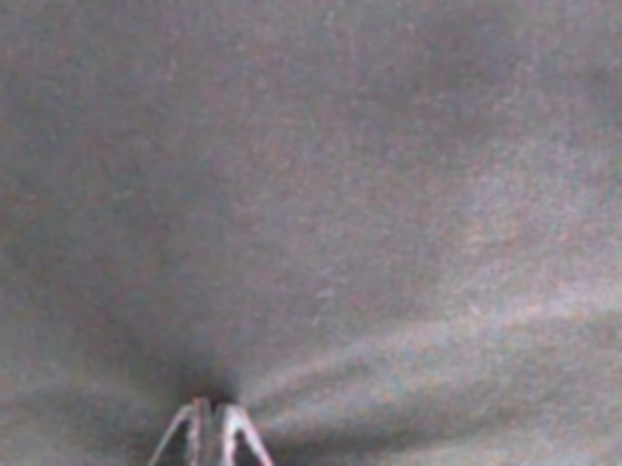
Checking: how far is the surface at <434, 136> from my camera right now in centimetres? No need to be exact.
approx. 12 centimeters
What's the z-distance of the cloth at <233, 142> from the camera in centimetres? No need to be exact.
approx. 12 centimeters
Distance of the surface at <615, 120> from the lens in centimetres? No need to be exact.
approx. 13 centimeters
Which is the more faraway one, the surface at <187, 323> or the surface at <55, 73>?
the surface at <187, 323>
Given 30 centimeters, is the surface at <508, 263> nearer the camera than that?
yep
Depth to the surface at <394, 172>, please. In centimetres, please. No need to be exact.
approx. 12 centimeters
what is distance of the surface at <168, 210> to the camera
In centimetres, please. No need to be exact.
approx. 12 centimeters
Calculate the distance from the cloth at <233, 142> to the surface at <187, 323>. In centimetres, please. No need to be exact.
approx. 3 centimeters
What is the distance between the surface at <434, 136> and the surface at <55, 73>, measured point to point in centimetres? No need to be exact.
approx. 6 centimeters
